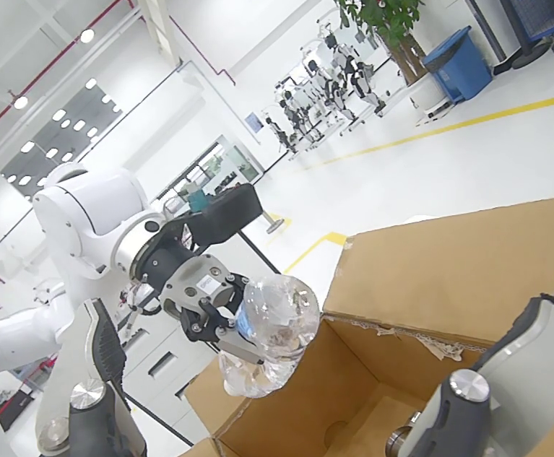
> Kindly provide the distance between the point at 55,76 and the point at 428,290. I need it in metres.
6.800m
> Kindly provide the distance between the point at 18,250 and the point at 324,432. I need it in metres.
6.680m
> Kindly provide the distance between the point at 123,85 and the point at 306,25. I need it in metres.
3.178m
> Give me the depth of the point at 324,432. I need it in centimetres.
49.9cm
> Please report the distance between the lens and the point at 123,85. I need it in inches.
232.3in
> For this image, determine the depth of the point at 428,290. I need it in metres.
0.338m
